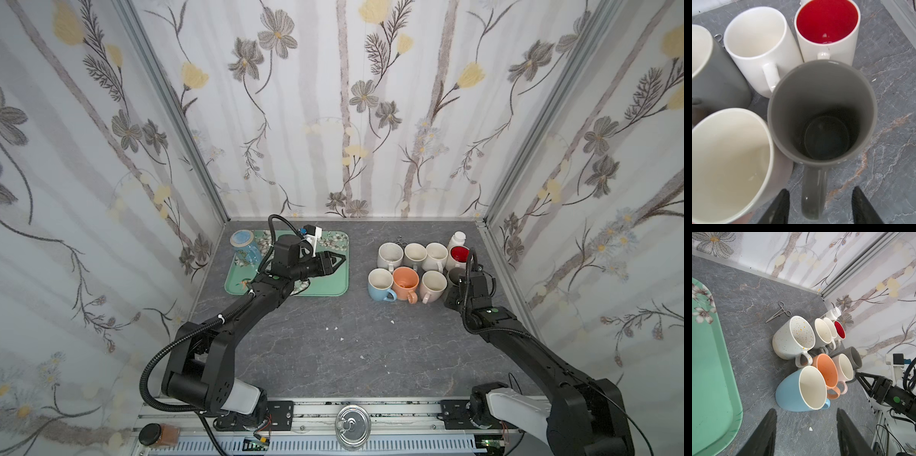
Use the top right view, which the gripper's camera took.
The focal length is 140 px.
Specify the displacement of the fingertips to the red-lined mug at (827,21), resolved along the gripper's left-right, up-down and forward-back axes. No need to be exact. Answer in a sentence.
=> In the end effector's own frame, reaching the red-lined mug at (827,21) takes a move of 0.02 metres to the right, 0.11 metres up and 0.18 metres forward.
